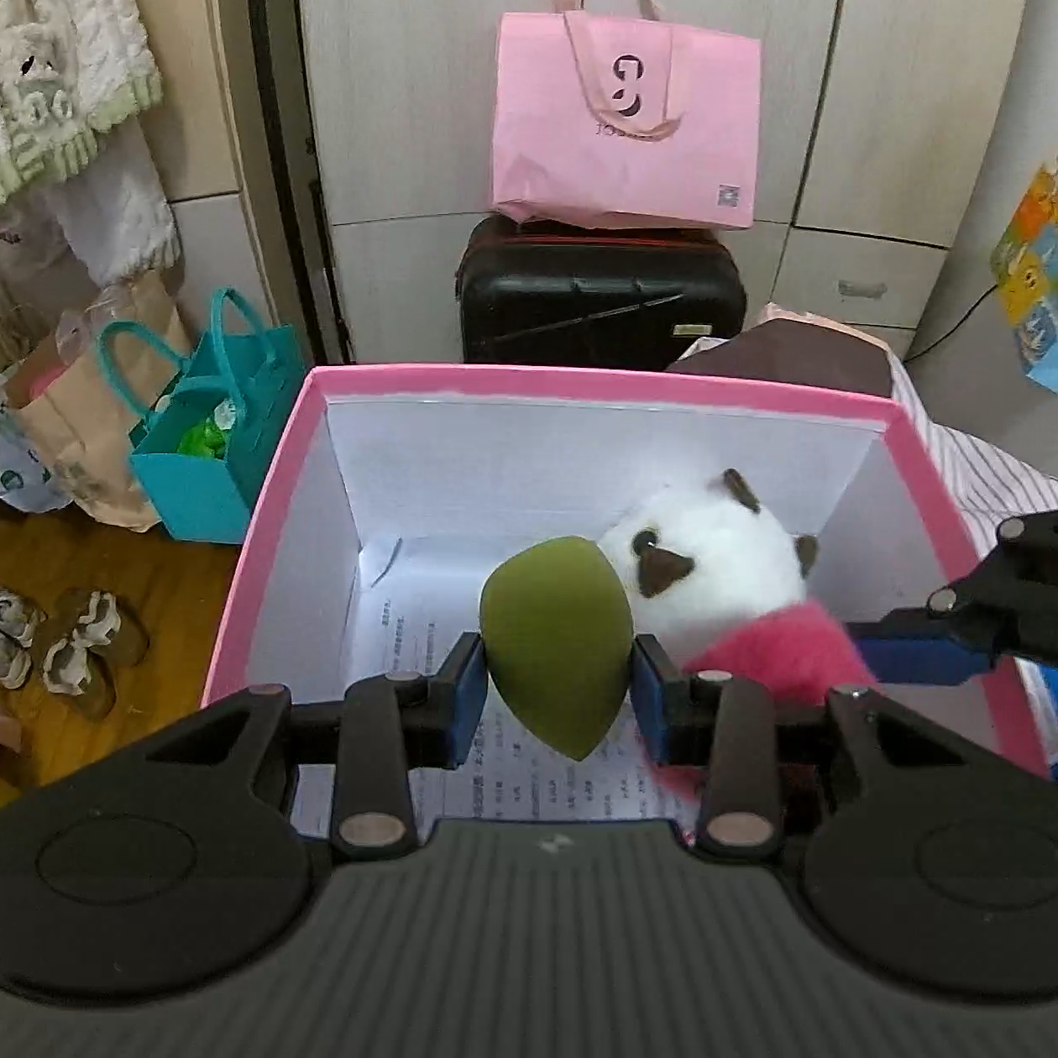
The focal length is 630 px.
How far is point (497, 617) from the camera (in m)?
0.147
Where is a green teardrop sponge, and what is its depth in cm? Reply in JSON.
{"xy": [556, 622], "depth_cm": 14.2}
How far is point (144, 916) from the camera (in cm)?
3.8
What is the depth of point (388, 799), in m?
0.066
